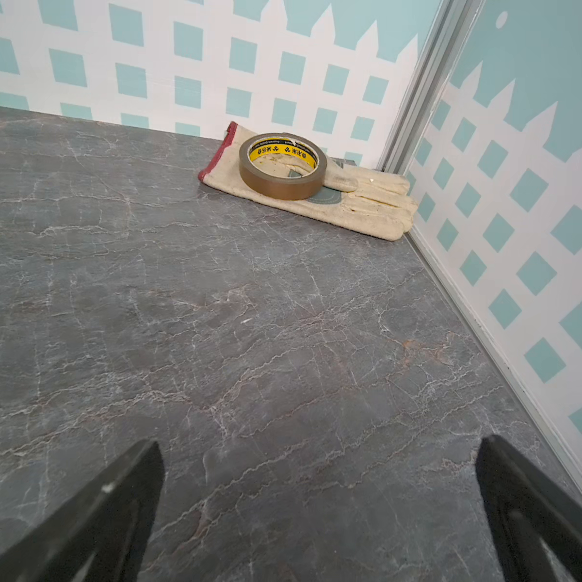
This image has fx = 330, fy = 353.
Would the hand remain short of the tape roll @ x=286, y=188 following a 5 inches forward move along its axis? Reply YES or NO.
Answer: YES.
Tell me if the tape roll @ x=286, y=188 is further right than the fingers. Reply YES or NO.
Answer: NO.
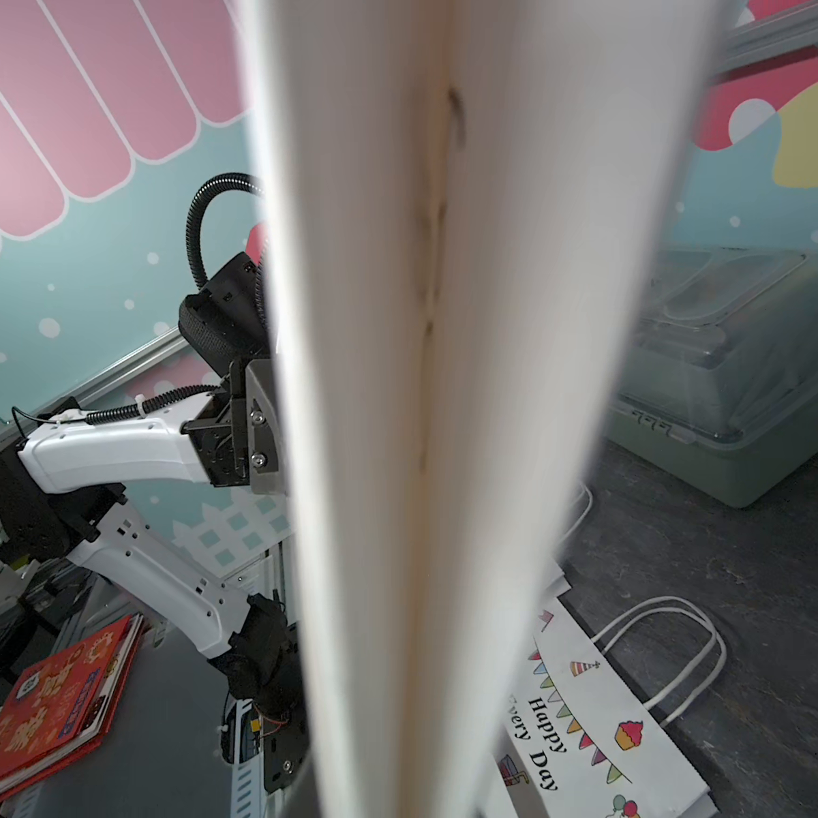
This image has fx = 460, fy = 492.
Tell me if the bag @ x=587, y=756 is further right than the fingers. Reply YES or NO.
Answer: YES.
